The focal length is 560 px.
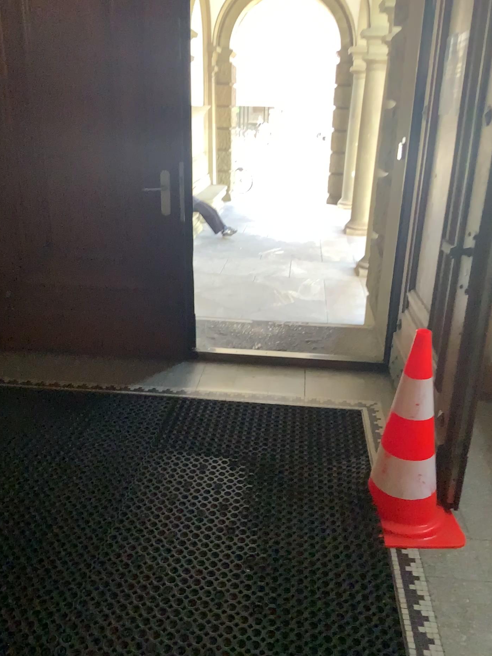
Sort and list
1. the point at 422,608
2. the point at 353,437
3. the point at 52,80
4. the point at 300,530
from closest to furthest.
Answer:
the point at 422,608 → the point at 300,530 → the point at 353,437 → the point at 52,80

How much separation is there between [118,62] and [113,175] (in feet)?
1.91

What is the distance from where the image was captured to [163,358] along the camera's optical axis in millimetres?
3438

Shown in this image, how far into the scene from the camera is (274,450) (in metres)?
2.58

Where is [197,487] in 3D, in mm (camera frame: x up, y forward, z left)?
(-656, 2319, 198)

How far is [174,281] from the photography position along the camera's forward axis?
10.8ft

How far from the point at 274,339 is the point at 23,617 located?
2.28 meters

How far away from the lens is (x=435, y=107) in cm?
249

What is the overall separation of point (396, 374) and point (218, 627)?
1953 millimetres

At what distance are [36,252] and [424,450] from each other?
2.46 metres

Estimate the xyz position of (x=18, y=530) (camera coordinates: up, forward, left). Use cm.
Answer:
(-73, 206, 83)

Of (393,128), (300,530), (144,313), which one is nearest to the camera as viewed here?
(300,530)

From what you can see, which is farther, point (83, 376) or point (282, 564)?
point (83, 376)

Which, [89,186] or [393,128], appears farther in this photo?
[393,128]

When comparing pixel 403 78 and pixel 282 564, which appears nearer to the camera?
pixel 282 564

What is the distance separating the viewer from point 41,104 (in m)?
3.03

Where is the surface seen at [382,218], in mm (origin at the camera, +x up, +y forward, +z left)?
(878, 4490, -1093)

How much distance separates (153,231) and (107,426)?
3.75 feet

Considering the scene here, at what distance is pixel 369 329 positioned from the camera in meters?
3.86

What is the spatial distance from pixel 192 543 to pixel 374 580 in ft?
2.09

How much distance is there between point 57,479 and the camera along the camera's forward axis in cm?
234

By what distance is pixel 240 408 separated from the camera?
290cm

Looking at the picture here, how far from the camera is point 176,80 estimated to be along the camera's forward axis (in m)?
2.89
